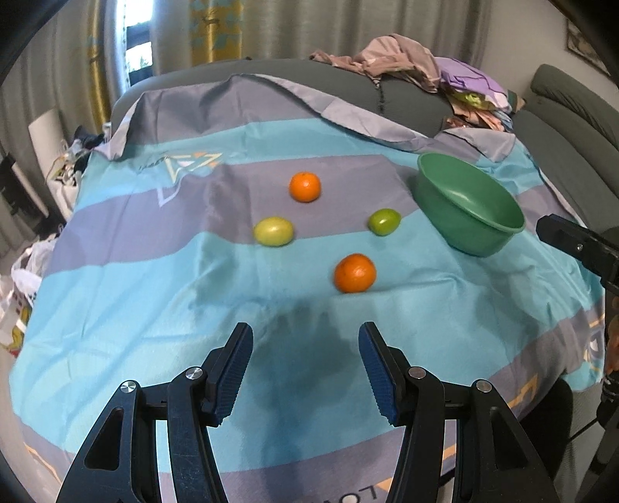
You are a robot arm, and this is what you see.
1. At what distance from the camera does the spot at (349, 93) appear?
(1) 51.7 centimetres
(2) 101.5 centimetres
1
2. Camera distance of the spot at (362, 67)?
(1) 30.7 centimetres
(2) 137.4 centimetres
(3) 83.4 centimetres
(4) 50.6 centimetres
4
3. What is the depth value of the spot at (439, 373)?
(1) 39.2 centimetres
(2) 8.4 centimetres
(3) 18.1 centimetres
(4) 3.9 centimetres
3
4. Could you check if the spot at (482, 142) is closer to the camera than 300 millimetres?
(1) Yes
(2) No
2
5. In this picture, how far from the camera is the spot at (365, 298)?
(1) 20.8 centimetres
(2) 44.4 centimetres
1
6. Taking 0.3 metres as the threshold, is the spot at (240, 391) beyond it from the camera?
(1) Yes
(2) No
2
